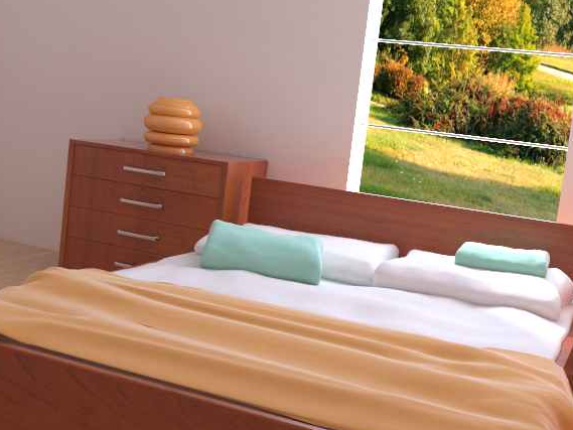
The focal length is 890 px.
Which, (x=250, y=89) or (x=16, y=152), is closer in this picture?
(x=250, y=89)

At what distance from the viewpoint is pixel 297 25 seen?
3996 millimetres

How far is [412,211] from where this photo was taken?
11.8 ft

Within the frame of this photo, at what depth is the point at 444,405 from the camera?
184 centimetres

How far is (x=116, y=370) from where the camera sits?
1907mm

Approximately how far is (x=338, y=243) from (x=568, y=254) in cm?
85

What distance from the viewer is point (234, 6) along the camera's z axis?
4108mm

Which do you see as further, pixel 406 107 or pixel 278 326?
pixel 406 107

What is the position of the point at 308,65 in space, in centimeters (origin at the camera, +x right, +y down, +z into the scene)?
(10, -67, 399)

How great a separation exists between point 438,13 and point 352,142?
2.18 m

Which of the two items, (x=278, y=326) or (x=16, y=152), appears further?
(x=16, y=152)

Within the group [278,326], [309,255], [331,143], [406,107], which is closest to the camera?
[278,326]

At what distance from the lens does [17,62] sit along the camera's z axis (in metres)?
4.60

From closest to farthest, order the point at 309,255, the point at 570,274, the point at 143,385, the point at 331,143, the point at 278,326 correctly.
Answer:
the point at 143,385 → the point at 278,326 → the point at 309,255 → the point at 570,274 → the point at 331,143

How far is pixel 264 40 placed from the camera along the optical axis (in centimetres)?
406

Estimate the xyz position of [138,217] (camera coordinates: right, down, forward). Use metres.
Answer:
(-0.65, 0.01, 3.91)

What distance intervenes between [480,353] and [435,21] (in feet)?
13.1

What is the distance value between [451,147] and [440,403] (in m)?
4.13

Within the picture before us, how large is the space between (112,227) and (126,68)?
86 centimetres

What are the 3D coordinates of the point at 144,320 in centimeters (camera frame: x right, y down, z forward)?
(-35, 26, 220)

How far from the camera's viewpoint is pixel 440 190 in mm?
5878

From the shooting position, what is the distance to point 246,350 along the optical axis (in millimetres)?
2054

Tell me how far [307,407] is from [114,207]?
2.37 metres
